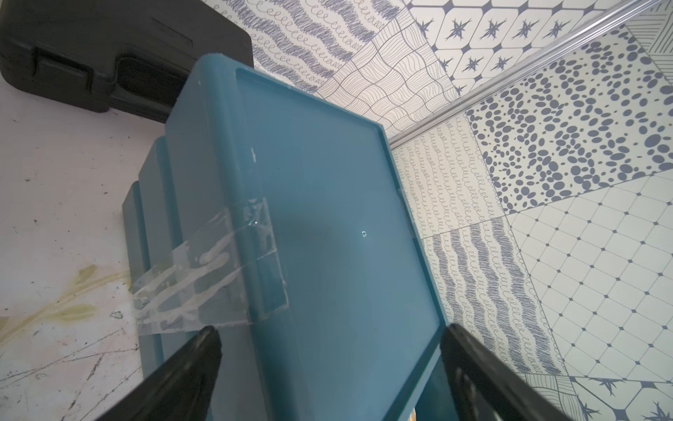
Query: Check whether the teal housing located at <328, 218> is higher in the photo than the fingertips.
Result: yes
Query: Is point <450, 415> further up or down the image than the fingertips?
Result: down
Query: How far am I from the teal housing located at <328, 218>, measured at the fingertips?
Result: approx. 6.6 centimetres
